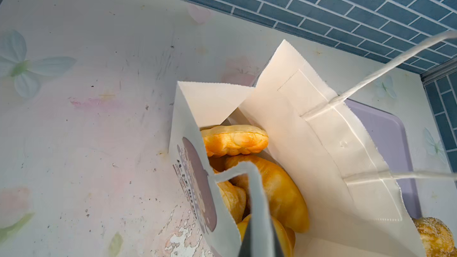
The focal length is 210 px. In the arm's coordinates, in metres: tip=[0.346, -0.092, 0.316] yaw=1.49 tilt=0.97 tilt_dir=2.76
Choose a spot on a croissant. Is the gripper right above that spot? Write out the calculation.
Croissant: pixel (233, 140)
Spot straight below the gripper: (235, 220)
Offset right in the picture ≈ 0.030 m
Offset up in the picture ≈ 0.073 m
Picture right, in the arm's axes = (cos(yaw), sin(yaw)) = (cos(1.49), sin(1.49)) = (0.081, 0.997)
Picture up, in the arm's axes = (-sin(yaw), cos(yaw)) = (-0.997, 0.081)
Move = offset right × picture right + offset up × picture up = 0.030 × (0.081, 0.997) + 0.073 × (-0.997, 0.081) = (-0.070, 0.036) m
New position = tip + move = (0.346, -0.092) + (-0.070, 0.036) = (0.276, -0.056) m
Distance to move = √((-0.070)² + 0.036²) = 0.079 m
Lined up (within 0.02 m)? 0.079 ≥ 0.02, so no
